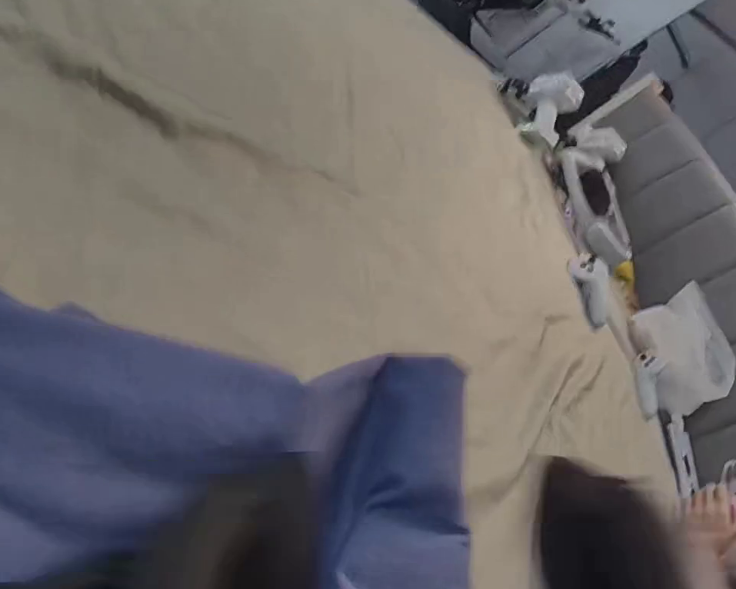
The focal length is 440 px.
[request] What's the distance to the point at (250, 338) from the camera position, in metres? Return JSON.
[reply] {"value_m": 0.218}
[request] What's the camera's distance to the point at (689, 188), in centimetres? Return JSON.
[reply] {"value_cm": 86.3}
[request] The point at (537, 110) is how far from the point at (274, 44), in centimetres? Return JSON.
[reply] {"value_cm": 75.4}
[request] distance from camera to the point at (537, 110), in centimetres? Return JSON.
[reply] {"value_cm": 90.5}
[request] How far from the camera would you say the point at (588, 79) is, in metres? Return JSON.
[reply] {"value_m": 2.374}
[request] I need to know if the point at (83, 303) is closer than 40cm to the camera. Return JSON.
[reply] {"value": true}
